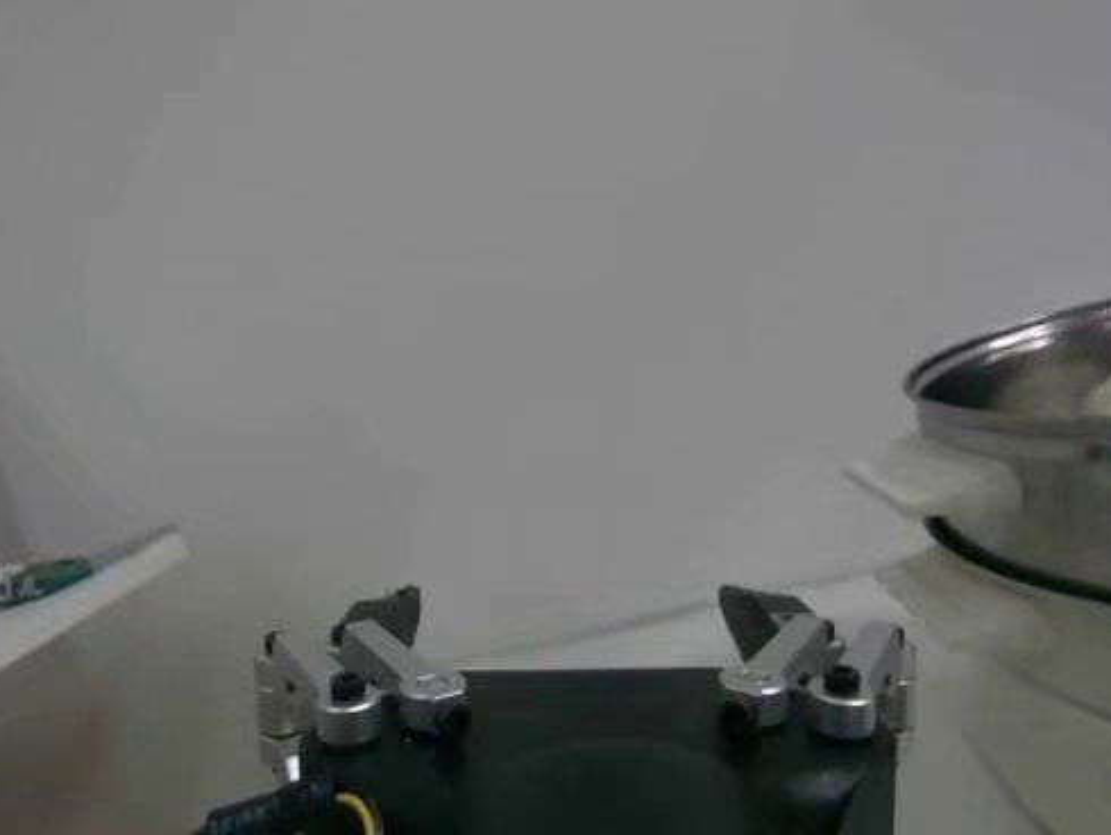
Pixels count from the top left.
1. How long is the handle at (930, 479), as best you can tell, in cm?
Looks like 7.1 cm.
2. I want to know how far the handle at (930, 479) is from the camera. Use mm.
It's roughly 318 mm from the lens.
